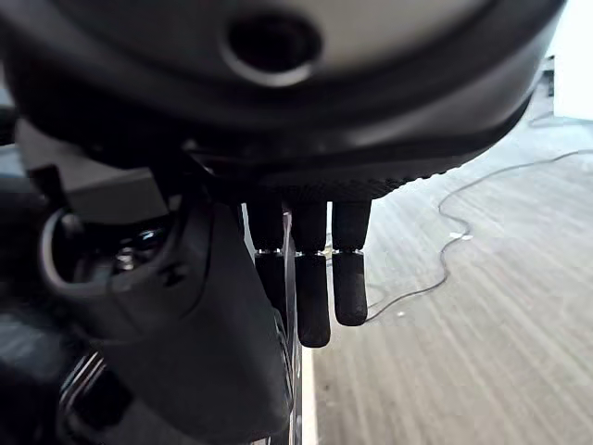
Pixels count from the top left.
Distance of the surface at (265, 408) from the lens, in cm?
It's 7.8 cm away.
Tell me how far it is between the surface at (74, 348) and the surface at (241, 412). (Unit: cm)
roughly 4.4 cm
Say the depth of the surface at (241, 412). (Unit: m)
Somewhere near 0.075 m.
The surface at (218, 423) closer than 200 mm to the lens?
yes
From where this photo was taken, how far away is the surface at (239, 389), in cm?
7.1 cm or so.
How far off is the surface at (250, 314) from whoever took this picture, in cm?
Depth: 7.0 cm.
